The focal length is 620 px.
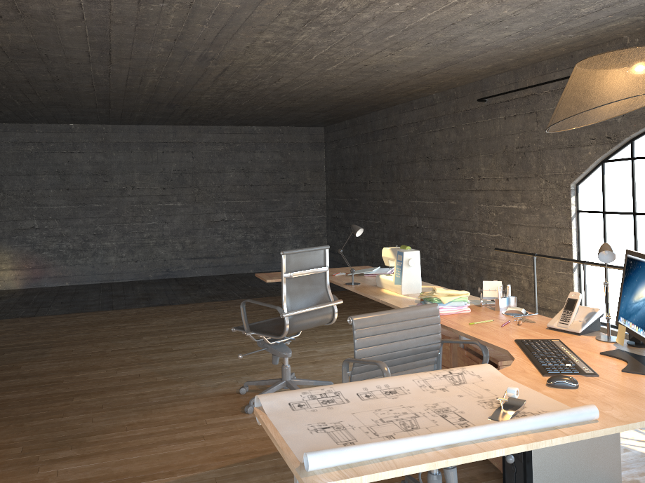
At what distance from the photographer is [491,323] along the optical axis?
301 cm

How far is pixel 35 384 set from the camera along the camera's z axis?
4.75 metres

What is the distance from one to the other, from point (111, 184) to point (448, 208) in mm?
5779

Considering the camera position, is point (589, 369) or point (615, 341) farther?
point (615, 341)

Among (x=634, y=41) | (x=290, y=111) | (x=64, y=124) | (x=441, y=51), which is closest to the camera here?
(x=634, y=41)

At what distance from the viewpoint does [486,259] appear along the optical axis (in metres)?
6.62

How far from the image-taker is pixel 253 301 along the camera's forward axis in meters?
4.04

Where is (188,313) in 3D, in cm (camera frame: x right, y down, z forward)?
(-153, 81, 725)

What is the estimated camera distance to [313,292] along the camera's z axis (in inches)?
163

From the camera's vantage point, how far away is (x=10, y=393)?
14.9 ft

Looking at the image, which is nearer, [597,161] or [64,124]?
[597,161]

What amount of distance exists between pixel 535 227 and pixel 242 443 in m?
3.53

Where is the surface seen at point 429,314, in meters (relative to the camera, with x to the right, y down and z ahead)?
(0.49, 0.33, 2.86)

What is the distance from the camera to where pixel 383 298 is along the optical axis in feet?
12.3

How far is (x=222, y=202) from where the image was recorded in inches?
426

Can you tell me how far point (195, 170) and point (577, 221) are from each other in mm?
6963

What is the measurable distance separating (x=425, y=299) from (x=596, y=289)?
85.1ft

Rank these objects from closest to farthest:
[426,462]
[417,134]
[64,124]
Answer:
[426,462], [417,134], [64,124]

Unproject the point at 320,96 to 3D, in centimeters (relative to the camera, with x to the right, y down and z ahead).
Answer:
(-3, -177, 742)

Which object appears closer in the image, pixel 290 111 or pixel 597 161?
pixel 597 161

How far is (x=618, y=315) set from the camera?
2.52 m

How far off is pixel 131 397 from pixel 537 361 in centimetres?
300

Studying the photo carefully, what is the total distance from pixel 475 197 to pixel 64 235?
6713 millimetres
